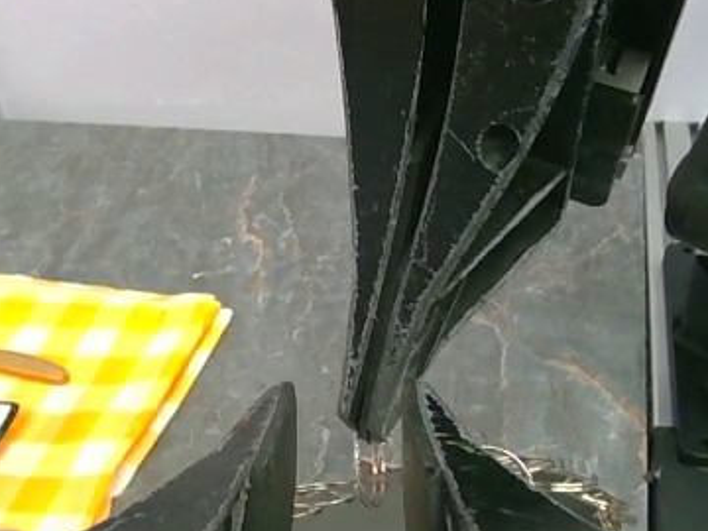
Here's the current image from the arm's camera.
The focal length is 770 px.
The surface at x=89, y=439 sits 44.2 cm from the camera.
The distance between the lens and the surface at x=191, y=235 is 63.1 cm.
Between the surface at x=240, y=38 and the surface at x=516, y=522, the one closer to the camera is the surface at x=516, y=522.
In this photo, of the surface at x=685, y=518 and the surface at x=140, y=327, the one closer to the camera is the surface at x=685, y=518.
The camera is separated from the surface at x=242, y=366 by 49.9 cm.
